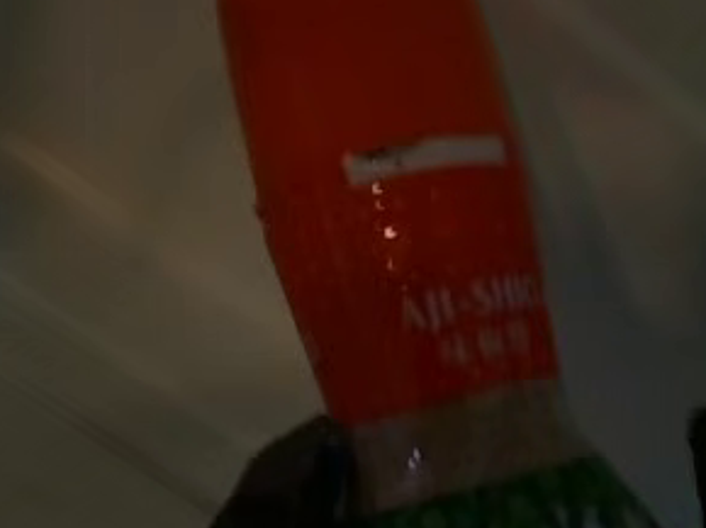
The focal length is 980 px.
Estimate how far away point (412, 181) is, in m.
0.096
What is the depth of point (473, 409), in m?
0.092
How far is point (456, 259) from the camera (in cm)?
9.6
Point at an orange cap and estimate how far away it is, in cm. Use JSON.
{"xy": [388, 169], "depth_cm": 9.6}
